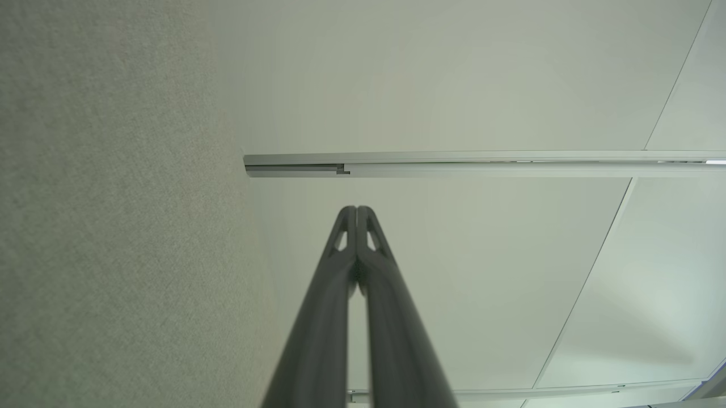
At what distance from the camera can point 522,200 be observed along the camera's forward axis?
2.452 feet

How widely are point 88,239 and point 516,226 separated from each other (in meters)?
0.873

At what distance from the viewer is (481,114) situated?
643 millimetres

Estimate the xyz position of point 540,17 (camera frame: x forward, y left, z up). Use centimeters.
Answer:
(55.1, -36.3, 36.1)

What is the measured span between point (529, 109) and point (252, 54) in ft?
2.075

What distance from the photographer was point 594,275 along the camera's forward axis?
34.24 inches

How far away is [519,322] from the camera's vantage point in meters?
0.969

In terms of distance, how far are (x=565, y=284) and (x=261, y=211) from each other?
979 mm

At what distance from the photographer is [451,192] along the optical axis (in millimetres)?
738

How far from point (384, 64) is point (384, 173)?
254mm

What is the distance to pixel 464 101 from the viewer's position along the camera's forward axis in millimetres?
630

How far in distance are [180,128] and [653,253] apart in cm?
124.2

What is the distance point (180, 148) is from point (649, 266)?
126.8 cm

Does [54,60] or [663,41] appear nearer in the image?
[54,60]

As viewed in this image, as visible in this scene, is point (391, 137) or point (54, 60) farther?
point (391, 137)

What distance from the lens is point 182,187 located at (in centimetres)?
24.7

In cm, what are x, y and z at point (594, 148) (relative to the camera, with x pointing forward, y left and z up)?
(67.7, -57.9, 11.5)

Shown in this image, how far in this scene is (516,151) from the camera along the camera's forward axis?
0.684 meters

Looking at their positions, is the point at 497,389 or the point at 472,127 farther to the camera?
the point at 497,389

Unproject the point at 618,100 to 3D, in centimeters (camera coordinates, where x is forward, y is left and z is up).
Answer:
(62.3, -59.6, 21.9)

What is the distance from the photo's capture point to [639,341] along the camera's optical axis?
1.027 metres

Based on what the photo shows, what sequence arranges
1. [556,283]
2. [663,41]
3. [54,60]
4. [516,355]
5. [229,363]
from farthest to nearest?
1. [516,355]
2. [556,283]
3. [663,41]
4. [229,363]
5. [54,60]

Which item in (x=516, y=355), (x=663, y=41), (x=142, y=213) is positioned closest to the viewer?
(x=142, y=213)
